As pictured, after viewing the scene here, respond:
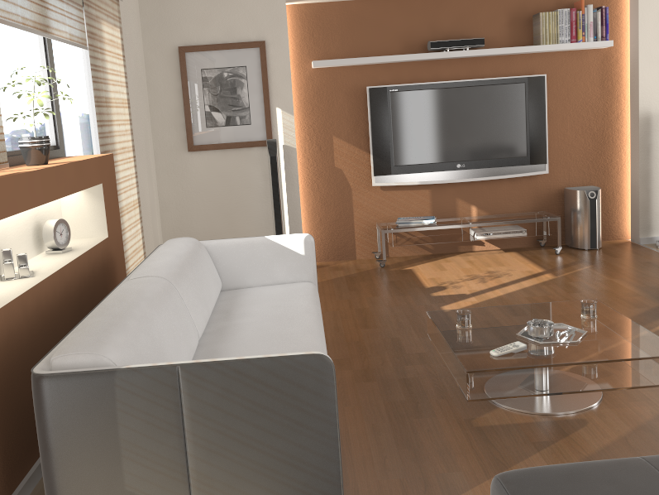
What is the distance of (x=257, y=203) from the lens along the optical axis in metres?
6.39

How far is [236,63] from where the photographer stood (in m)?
6.16

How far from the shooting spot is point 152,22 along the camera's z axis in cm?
607

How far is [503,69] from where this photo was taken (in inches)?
257

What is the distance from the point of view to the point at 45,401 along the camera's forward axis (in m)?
2.16

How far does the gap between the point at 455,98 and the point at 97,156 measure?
347 cm

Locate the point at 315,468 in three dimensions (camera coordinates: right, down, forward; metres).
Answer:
(-0.04, 0.67, 2.24)

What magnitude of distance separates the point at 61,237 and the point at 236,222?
2662 millimetres

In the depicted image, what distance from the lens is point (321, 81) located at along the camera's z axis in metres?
6.47

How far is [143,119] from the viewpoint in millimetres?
5935

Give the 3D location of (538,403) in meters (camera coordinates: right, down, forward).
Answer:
(0.94, 0.70, 3.32)

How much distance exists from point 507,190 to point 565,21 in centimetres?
155

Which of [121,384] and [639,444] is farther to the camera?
[639,444]

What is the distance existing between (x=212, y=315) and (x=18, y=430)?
120cm

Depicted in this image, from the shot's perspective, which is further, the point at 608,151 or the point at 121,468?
the point at 608,151

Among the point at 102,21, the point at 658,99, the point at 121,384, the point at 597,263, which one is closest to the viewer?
the point at 121,384

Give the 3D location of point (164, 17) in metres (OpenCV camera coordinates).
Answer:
(-1.38, -1.93, 6.07)

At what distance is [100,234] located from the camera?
167 inches

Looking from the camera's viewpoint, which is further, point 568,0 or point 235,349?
point 568,0

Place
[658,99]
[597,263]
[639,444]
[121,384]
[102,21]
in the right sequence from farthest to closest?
[658,99] > [597,263] > [102,21] > [639,444] > [121,384]

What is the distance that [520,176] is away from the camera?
6708 millimetres

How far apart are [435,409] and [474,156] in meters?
3.65

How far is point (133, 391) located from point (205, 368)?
223 mm
